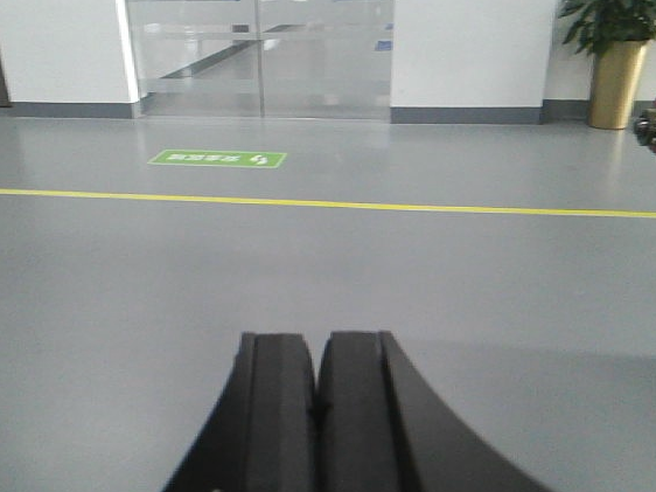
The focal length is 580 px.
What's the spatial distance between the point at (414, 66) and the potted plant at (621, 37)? 112.5 centimetres
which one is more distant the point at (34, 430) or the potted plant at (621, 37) the potted plant at (621, 37)
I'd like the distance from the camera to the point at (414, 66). 353.1 centimetres
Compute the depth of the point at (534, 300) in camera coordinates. 180.4 centimetres
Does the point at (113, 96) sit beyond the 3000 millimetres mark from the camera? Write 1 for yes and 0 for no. 1
